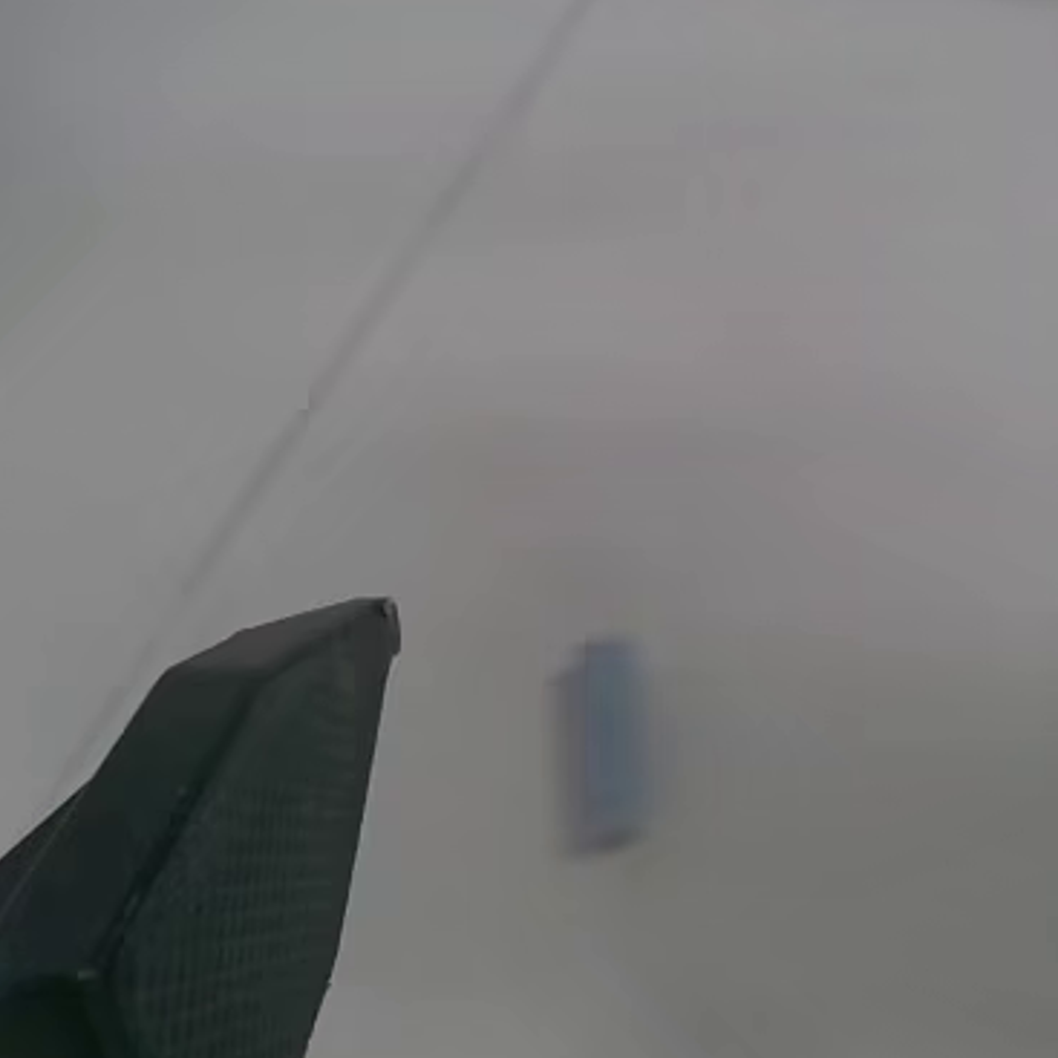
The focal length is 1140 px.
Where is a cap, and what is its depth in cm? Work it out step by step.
Location: (603, 745)
Edge pixels: (556, 749), (645, 742)
Size in pixels = √((645 − 556)² + (749 − 742)²) = 89 px
Real size ≈ 1.4 cm
Distance from the camera = focal length × real size / size in pixels = 1140 × 1.4 / 89 = 17.9 cm
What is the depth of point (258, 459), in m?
0.220
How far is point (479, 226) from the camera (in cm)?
24.2
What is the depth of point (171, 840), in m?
0.061
